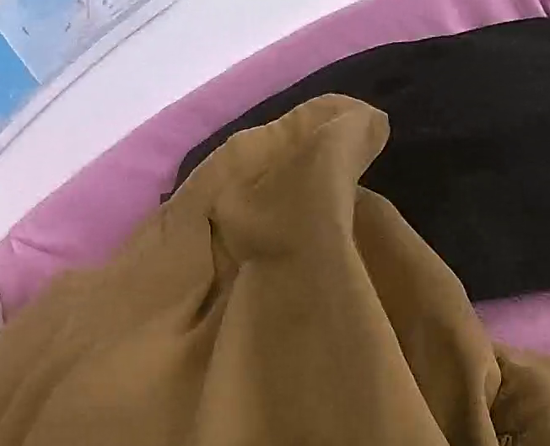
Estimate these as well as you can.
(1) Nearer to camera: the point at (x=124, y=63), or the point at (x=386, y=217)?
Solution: point at (x=386, y=217)
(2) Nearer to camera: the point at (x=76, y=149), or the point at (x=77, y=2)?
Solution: point at (x=77, y=2)
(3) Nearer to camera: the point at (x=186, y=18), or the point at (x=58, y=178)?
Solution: point at (x=186, y=18)
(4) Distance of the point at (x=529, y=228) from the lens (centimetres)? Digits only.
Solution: 15.4
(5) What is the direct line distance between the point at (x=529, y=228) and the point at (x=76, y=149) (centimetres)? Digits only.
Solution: 40.5
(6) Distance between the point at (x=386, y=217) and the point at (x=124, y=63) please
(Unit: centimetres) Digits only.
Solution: 32.5
